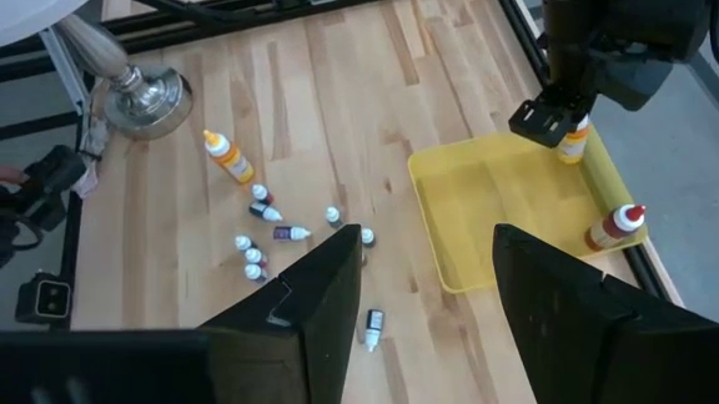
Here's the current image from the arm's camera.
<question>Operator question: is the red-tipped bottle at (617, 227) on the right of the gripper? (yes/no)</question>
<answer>Yes</answer>
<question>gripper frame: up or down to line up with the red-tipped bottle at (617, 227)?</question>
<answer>down</answer>
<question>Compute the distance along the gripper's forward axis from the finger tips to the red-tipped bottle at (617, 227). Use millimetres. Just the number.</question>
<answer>318</answer>
